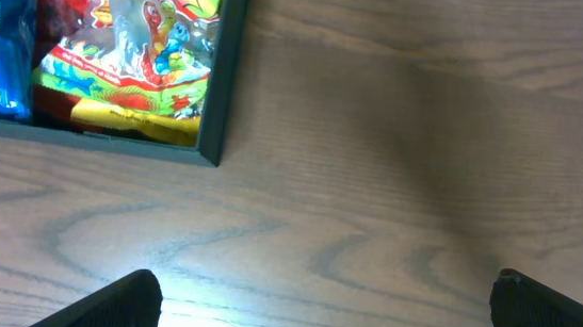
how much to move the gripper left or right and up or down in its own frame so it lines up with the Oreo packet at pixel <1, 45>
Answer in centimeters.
left 21.5, then up 5.2

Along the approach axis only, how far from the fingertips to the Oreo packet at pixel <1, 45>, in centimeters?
17.0

